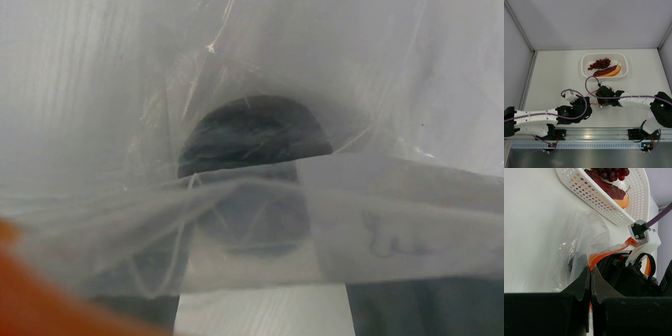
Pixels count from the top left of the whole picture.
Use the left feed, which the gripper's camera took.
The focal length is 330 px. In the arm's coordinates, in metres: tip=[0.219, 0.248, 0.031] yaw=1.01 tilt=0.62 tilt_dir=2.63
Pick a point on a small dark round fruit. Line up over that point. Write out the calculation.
Small dark round fruit: at (254, 126)
Going straight down, the gripper lands at: (265, 181)
Offset right in the picture ~ -0.006 m
Offset up in the picture ~ 0.028 m
Picture right, in the arm's axes = (cos(yaw), sin(yaw)) = (cos(1.01), sin(1.01)) = (0.532, 0.847)
Picture up, in the arm's axes = (-sin(yaw), cos(yaw)) = (-0.847, 0.532)
Move = offset right * picture right + offset up * picture up = -0.006 * (0.532, 0.847) + 0.028 * (-0.847, 0.532) = (-0.027, 0.010) m
Target = tip + move = (0.219, 0.248) + (-0.027, 0.010) = (0.192, 0.258) m
Distance to move = sqrt((-0.027)**2 + 0.010**2) = 0.029 m
Lined up before the move (within 0.02 m)? 0.029 >= 0.02, so no
